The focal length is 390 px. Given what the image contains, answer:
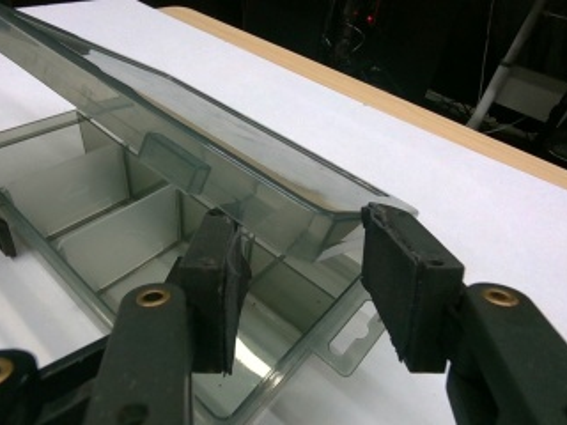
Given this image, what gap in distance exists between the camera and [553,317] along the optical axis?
0.218 meters

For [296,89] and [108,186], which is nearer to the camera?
[108,186]

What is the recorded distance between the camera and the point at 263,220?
78 millimetres

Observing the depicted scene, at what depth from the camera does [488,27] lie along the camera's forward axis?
5.149 ft

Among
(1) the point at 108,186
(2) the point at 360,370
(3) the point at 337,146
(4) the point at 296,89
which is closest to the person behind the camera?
(2) the point at 360,370

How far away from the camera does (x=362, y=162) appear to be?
0.308 m

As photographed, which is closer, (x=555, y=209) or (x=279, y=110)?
(x=555, y=209)

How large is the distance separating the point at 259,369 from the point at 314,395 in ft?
0.086

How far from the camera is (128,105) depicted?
0.285 ft

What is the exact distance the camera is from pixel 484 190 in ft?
0.995

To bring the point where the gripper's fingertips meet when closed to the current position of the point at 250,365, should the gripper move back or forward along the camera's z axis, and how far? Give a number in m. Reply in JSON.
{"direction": "forward", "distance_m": 0.058}

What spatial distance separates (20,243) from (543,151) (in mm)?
1103

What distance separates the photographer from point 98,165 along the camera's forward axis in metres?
0.207

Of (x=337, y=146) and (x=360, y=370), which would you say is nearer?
(x=360, y=370)

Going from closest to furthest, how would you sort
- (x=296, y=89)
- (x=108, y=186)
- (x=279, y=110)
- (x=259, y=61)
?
(x=108, y=186)
(x=279, y=110)
(x=296, y=89)
(x=259, y=61)

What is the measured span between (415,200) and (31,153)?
25.1 centimetres

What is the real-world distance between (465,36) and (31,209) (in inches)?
73.59

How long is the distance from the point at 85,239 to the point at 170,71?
271 mm

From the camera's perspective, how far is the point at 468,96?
1803 mm

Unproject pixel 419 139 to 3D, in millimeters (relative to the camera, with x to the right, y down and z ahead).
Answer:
(123, -67, 352)

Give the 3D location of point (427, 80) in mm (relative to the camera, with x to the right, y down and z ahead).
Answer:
(574, -526, 1545)

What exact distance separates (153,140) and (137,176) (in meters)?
0.141

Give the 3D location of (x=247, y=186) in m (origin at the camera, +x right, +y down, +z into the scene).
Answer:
(-0.008, -0.005, 0.079)

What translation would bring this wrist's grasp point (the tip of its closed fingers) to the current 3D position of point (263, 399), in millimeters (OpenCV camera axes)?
(-12, 54, 11)

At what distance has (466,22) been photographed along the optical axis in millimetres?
1616

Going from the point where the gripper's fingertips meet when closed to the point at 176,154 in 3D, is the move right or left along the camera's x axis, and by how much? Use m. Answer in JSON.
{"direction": "left", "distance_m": 0.029}

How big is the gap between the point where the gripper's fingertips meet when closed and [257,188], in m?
0.037
